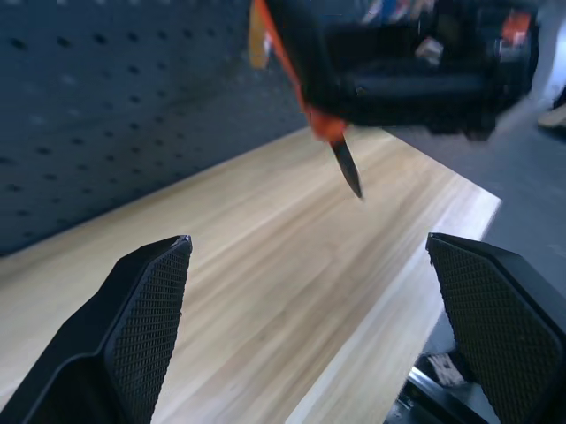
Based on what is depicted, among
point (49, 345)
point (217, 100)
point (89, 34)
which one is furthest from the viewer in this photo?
point (217, 100)

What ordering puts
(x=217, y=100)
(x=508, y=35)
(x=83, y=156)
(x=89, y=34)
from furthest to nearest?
1. (x=217, y=100)
2. (x=83, y=156)
3. (x=89, y=34)
4. (x=508, y=35)

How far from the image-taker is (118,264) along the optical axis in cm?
8.0

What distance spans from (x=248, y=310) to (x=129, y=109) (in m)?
0.20

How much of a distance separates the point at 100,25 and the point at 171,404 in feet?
0.85

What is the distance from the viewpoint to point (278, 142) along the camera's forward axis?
0.48m

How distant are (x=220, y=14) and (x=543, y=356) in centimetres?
32.3

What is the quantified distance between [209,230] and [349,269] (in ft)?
0.48

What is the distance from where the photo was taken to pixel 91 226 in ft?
1.05

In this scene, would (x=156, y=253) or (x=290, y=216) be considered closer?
(x=156, y=253)

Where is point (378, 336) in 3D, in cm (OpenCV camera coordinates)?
(8.5, 11.0, 30.8)

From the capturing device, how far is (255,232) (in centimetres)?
35.9

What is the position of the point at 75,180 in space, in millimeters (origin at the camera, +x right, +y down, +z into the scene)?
(-176, -28, 295)

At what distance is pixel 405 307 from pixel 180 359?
0.21 metres

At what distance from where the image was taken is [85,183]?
0.30 meters

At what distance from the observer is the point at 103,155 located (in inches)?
11.84

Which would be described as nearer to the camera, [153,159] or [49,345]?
[49,345]

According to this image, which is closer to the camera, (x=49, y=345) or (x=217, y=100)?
(x=49, y=345)

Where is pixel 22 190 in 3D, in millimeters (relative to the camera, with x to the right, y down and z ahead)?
(-200, -18, 265)

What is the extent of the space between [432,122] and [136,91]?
9.40 inches

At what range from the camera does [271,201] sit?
39.7 cm

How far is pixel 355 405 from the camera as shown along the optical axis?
0.26m

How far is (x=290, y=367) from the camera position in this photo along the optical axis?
0.894ft
